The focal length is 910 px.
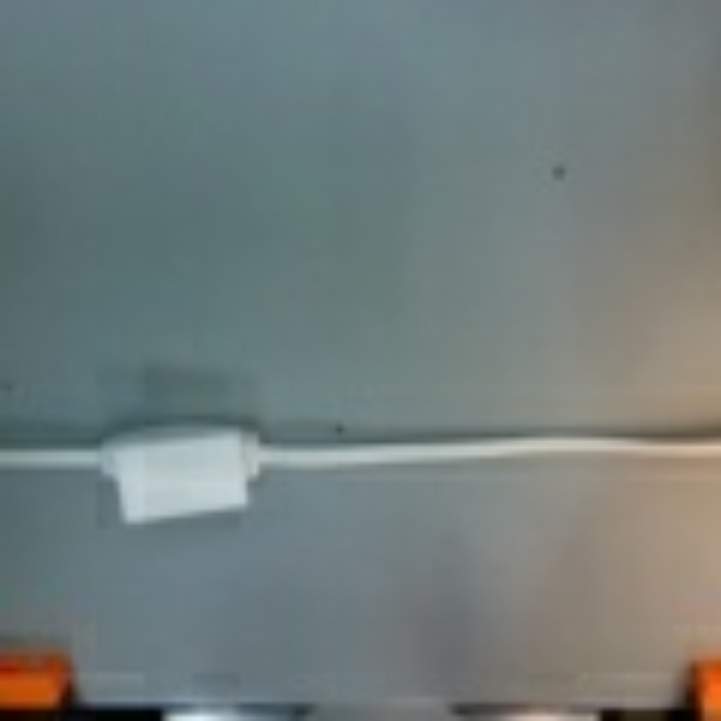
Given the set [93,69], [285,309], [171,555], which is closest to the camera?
[93,69]

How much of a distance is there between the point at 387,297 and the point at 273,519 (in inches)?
4.05

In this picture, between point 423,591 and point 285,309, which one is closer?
point 285,309

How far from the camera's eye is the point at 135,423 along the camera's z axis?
34.4 cm

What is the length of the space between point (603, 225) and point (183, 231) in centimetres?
14.5

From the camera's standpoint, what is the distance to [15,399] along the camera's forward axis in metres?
0.34

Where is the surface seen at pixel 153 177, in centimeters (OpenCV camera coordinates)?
(-8.0, -7.2, 30.9)

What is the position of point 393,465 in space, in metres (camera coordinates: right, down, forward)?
(0.001, 0.030, 0.352)

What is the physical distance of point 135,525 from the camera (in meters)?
0.36

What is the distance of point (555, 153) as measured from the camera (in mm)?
306

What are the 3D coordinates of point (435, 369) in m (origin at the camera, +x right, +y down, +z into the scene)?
(0.017, -0.007, 0.335)

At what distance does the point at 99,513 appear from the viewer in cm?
36.0

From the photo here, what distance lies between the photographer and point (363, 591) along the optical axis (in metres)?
0.38

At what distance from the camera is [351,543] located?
36.6cm

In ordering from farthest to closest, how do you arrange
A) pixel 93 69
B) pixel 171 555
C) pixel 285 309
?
pixel 171 555 → pixel 285 309 → pixel 93 69

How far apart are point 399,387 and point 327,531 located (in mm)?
69

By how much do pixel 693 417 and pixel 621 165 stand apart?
0.10 meters

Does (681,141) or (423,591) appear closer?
(681,141)

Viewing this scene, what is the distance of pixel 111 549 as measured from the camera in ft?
1.20

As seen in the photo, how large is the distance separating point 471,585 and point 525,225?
150 millimetres

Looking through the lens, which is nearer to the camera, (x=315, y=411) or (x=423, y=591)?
(x=315, y=411)

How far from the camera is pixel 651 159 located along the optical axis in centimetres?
30.7

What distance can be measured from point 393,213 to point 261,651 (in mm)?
195
